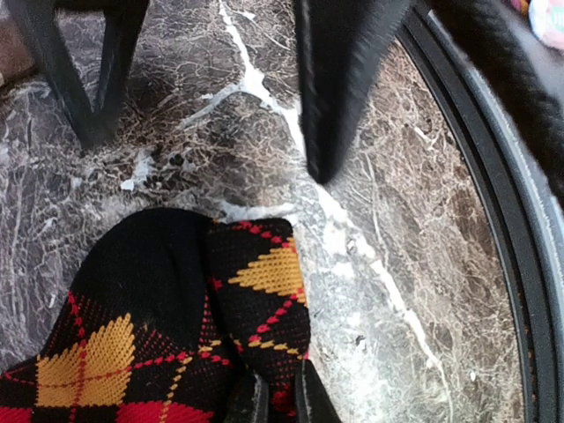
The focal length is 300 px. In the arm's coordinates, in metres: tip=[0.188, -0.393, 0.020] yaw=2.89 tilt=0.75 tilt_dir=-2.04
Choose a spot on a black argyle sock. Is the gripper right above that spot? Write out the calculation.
Black argyle sock: pixel (168, 327)
Going straight down, the gripper lands at: (281, 373)
Error right in the image ~ -0.037 m
Error up in the image ~ 0.015 m
Image right, in the arm's axes = (cos(yaw), sin(yaw)) = (cos(2.89), sin(2.89)) = (-0.969, 0.249)
Image up, in the arm's axes = (-sin(yaw), cos(yaw)) = (-0.249, -0.969)
Move = error right * image right + error up * image up = -0.037 * (-0.969, 0.249) + 0.015 * (-0.249, -0.969) = (0.032, -0.024) m
New position = tip + move = (0.188, -0.393) + (0.032, -0.024) = (0.220, -0.417) m
Distance to move = sqrt(0.032**2 + (-0.024)**2) = 0.040 m
Lined up (within 0.02 m)? 0.040 >= 0.02, so no
